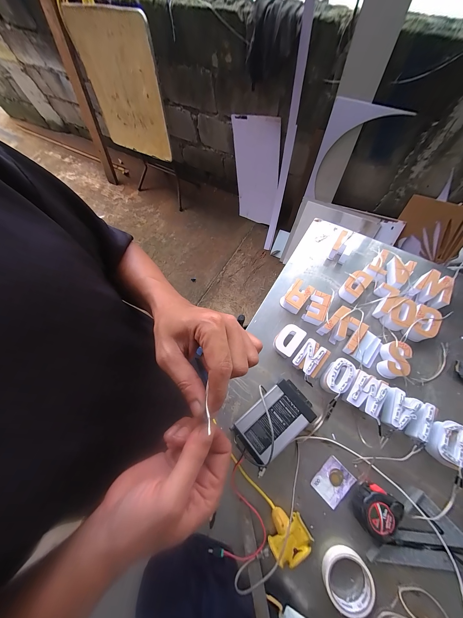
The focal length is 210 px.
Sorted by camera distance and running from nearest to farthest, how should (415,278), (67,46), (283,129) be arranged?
1. (415,278)
2. (283,129)
3. (67,46)

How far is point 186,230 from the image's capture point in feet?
6.02

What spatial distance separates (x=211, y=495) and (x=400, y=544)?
1.862 feet

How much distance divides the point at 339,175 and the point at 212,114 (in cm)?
91.6

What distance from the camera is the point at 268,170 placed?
61.51 inches

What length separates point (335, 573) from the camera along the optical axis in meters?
0.46

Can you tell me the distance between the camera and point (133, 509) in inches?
6.25

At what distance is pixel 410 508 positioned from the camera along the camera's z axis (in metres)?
0.46

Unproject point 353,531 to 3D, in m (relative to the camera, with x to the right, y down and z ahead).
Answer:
(0.261, 0.477, 0.459)

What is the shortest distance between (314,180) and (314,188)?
54mm

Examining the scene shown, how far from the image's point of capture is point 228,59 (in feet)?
3.63

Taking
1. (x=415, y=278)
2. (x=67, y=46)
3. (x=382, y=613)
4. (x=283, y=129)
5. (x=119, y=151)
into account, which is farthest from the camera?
(x=119, y=151)

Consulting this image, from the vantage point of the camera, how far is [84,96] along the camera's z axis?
1.77 m

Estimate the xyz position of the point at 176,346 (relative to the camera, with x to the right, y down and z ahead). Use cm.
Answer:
(-5.1, 3.5, 19.8)

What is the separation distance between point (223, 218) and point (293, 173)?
25.47 inches

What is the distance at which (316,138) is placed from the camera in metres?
1.19

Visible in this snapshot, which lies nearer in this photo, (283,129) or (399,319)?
(399,319)

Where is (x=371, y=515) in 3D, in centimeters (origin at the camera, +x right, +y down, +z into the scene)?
(29.3, 43.2, 44.7)

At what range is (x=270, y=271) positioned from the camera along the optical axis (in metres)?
1.59

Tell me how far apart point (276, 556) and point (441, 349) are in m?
0.63

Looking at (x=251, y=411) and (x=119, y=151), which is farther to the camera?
(x=119, y=151)

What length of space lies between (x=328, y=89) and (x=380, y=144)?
365 mm

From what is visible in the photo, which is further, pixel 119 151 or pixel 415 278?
pixel 119 151
